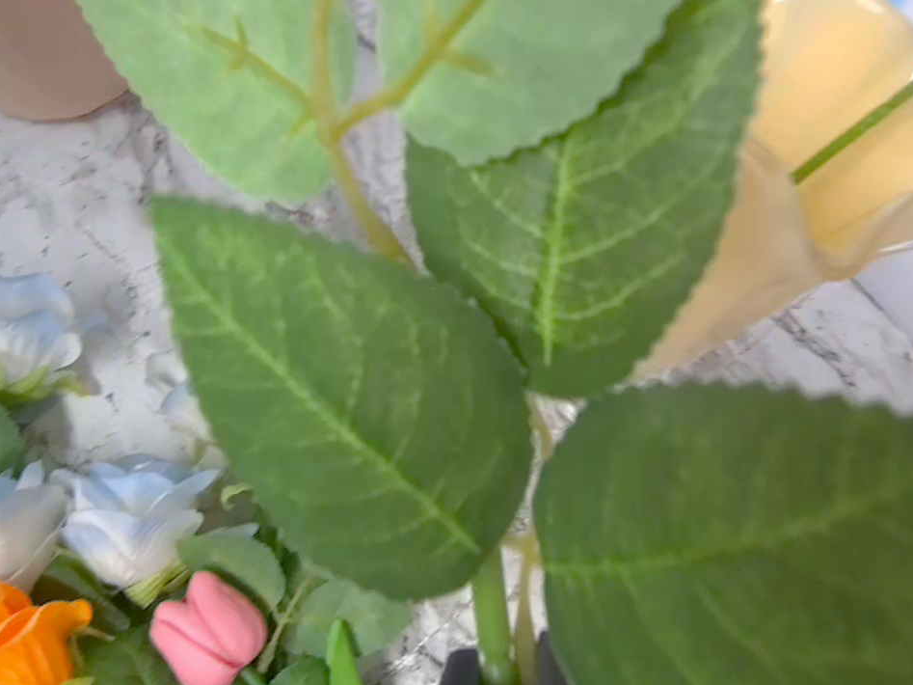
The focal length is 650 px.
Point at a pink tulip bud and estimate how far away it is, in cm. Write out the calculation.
Location: (211, 627)
Opposite edges: (173, 600), (241, 669)
Span in pixels = √((241 - 173)² + (669 - 600)²) = 97 px
Physical span ≈ 3.6 cm
Distance = focal length · physical span / span in pixels = 650 · 3.6 / 97 = 24.1 cm
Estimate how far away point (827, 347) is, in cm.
47.0
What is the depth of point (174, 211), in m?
0.06
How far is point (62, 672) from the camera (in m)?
0.23
